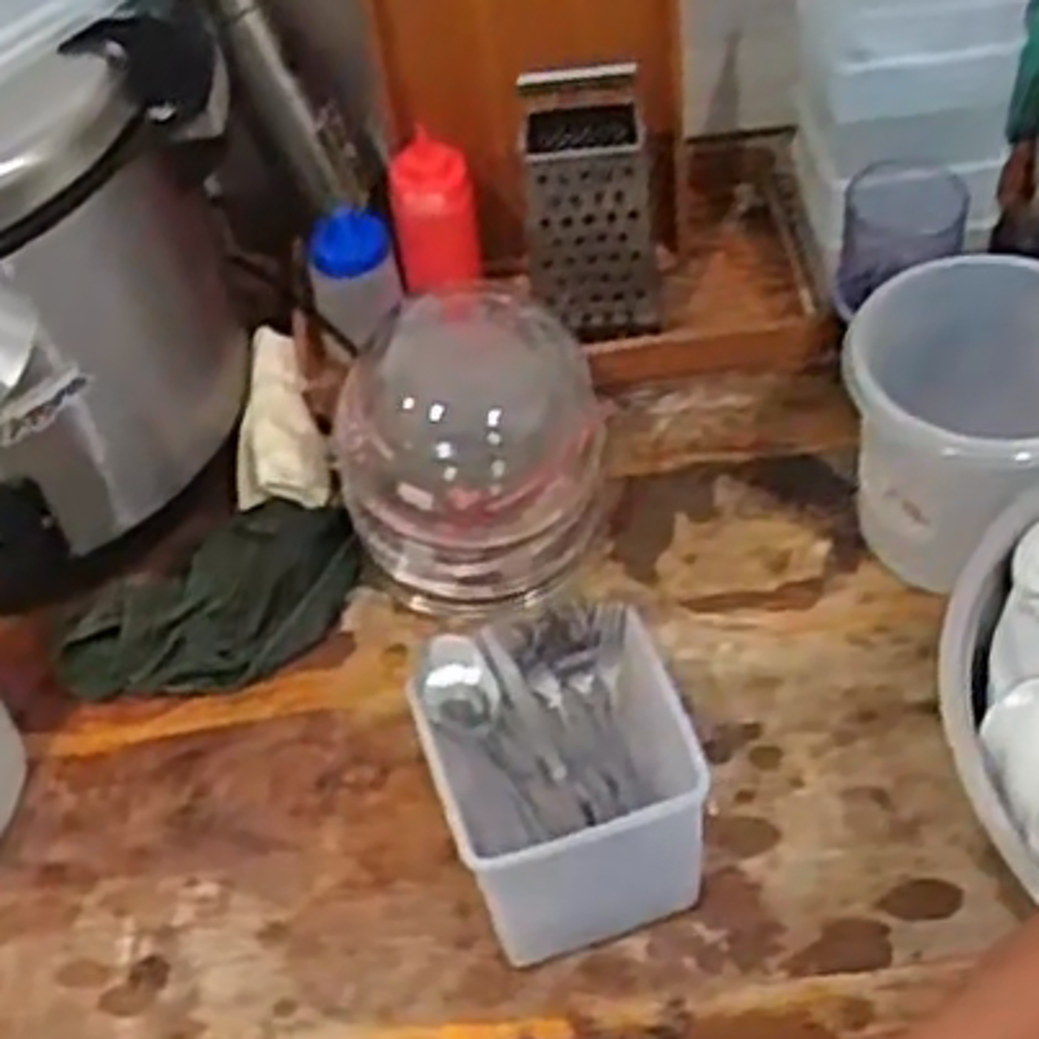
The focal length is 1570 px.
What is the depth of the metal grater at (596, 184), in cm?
116.1
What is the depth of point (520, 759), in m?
0.83
